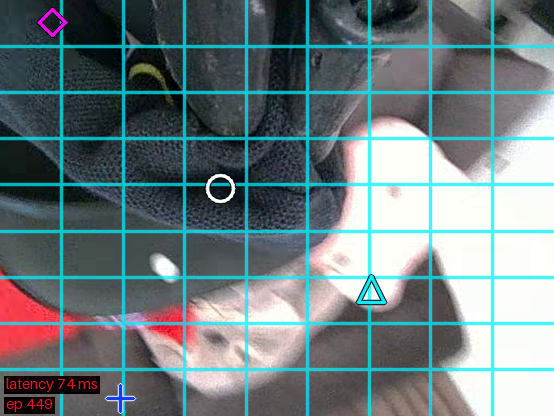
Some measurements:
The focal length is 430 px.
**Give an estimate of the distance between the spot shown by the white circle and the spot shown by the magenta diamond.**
About 6.6 cm.

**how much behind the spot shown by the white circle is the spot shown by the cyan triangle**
Something like 82.3 cm.

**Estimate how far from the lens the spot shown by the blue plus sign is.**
Around 88.1 cm.

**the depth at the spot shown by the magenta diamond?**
Its depth is about 10.3 cm.

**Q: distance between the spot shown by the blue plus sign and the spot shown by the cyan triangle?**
They're about 56.6 cm apart.

